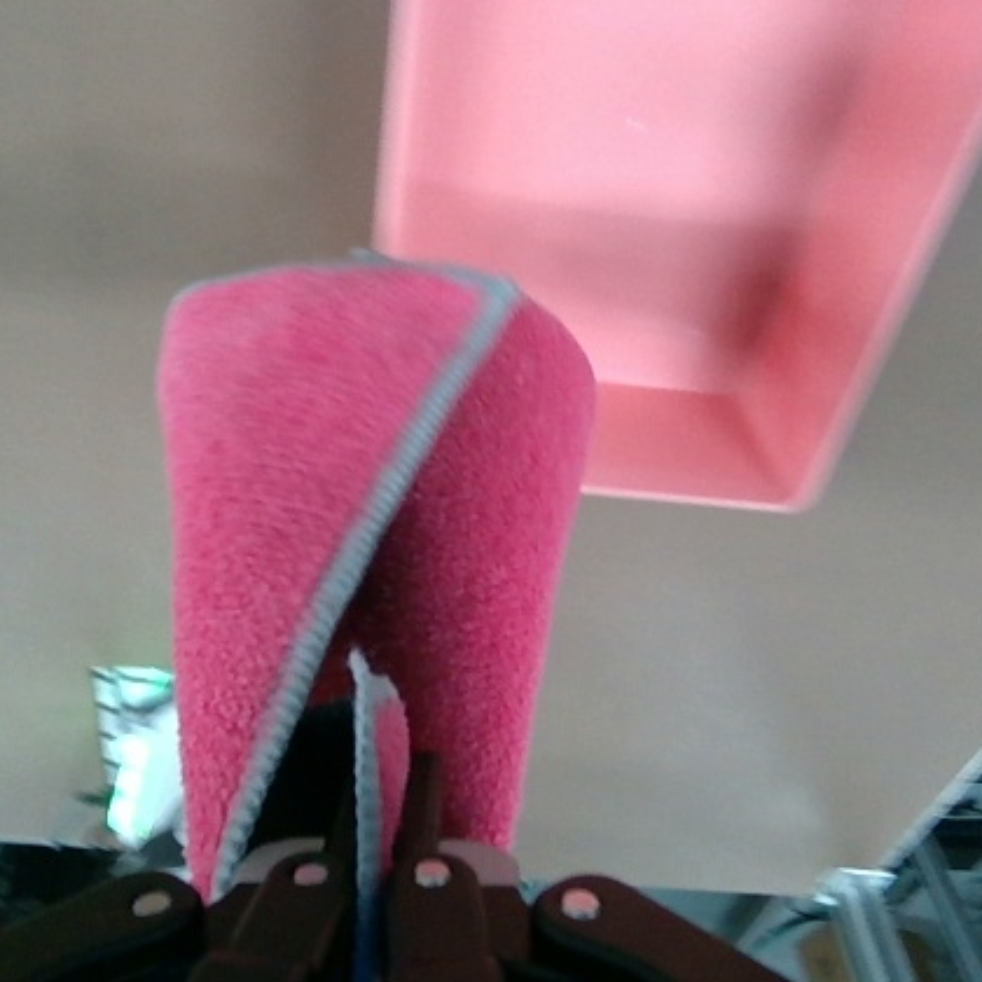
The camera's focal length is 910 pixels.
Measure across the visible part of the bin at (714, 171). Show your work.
Real span ≈ 25.1 cm
Opposite edges: (377, 211), (950, 211)
Span in the image = 950 − 377 = 573 px
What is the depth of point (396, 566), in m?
0.180
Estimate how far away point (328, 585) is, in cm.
16.6
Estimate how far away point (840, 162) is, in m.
0.468
